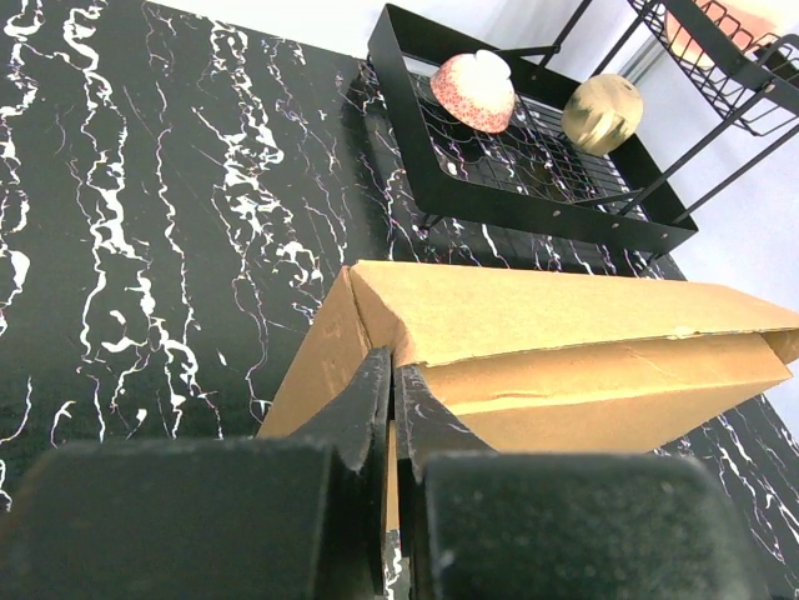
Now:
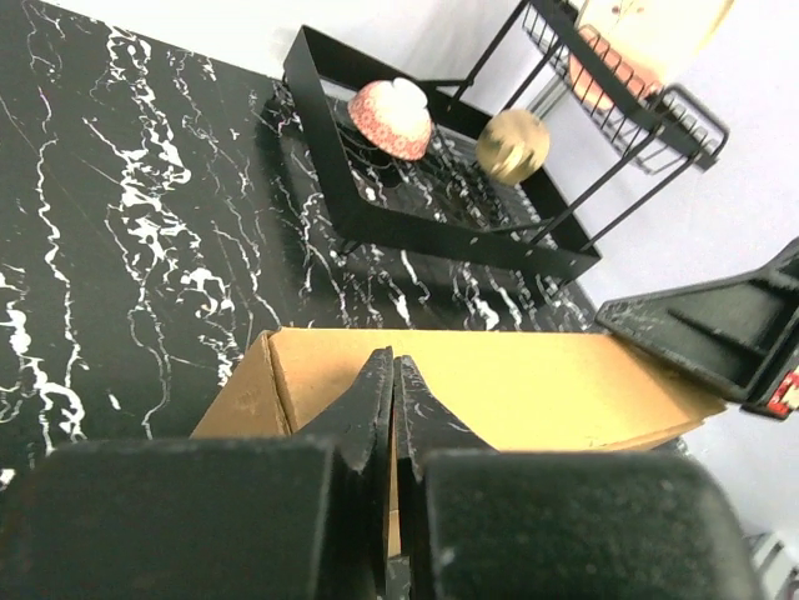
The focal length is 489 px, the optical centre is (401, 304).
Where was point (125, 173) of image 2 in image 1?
[227, 155]
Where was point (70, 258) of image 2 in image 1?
[184, 233]
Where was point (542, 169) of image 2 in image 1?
[634, 137]
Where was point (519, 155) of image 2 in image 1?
[609, 123]
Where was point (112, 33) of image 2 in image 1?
[215, 26]
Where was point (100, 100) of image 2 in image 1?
[205, 90]
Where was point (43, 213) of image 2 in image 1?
[162, 193]
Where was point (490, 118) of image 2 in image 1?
[577, 85]
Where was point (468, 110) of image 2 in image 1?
[555, 79]
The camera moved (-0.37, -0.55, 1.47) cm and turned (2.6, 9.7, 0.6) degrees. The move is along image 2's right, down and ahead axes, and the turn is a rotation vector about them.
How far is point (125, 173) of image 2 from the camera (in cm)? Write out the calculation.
In image 1: (227, 155)
Lens distortion: small
With the camera's turn undone = (227, 155) rotated by (-2.6, -9.7, -0.6) degrees = (128, 171)
Shift in x = 128 - 125 = 3 px, too small to triangulate
Depth: about 38.5 cm
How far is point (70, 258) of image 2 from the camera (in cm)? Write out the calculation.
In image 1: (184, 233)
Lens distortion: small
With the camera's turn undone = (184, 233) rotated by (-2.6, -9.7, -0.6) degrees = (77, 253)
Shift in x = 77 - 70 = 7 px, too small to triangulate
Depth: about 31.9 cm
